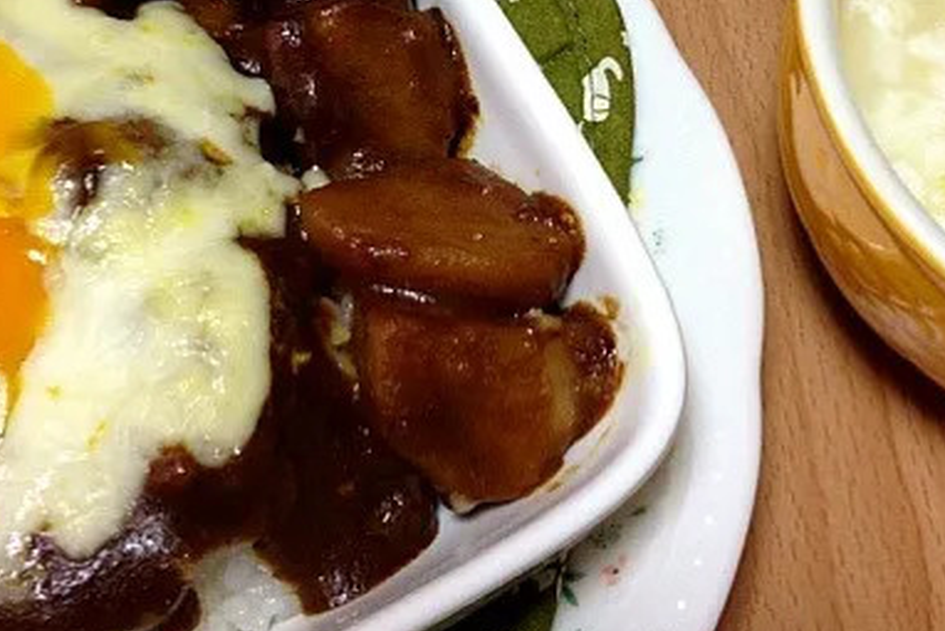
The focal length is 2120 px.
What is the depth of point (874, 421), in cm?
35.7
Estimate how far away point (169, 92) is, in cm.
32.0
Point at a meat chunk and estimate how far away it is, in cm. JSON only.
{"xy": [446, 236], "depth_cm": 31.4}
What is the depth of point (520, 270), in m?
0.32
